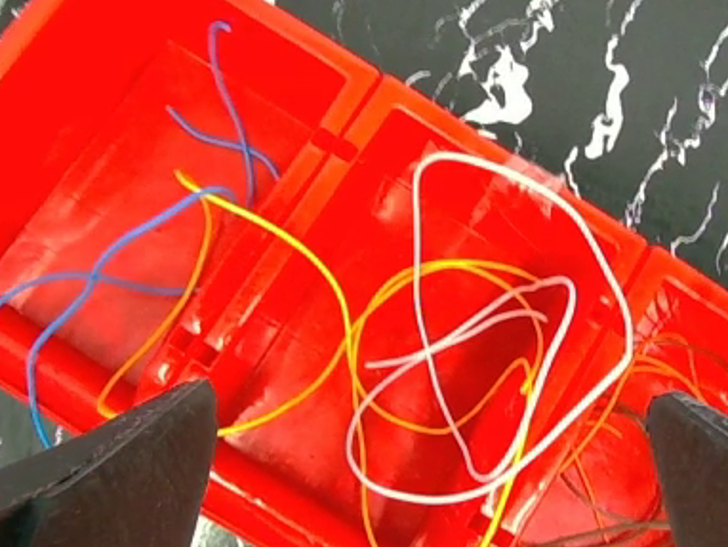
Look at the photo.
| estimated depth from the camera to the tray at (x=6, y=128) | 29.8 centimetres |
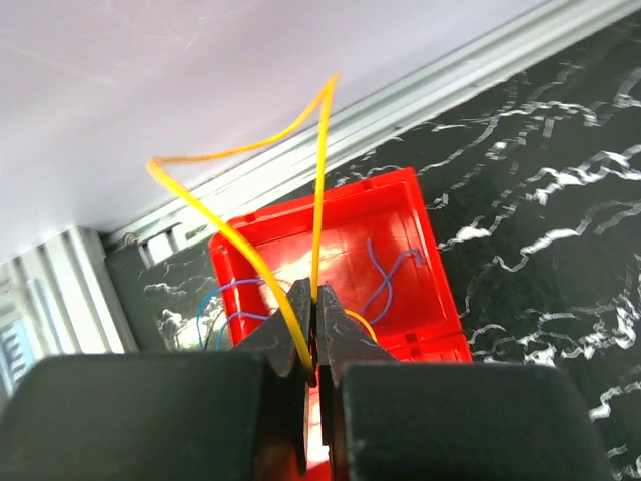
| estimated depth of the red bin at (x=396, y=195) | 30.3 centimetres |
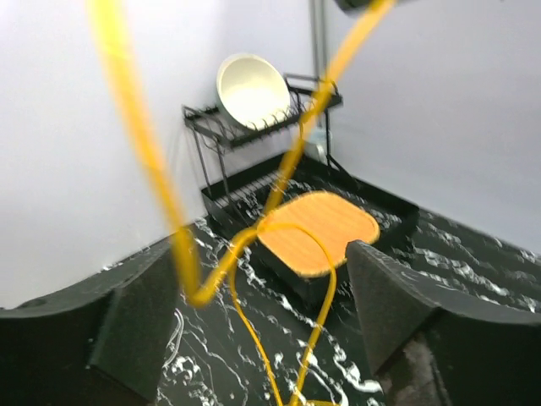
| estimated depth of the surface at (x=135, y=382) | 9.5 centimetres |
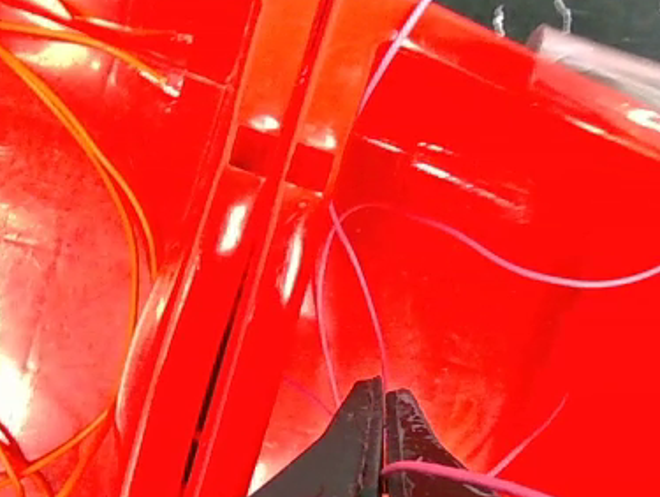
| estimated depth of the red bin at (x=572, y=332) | 20.9 centimetres |
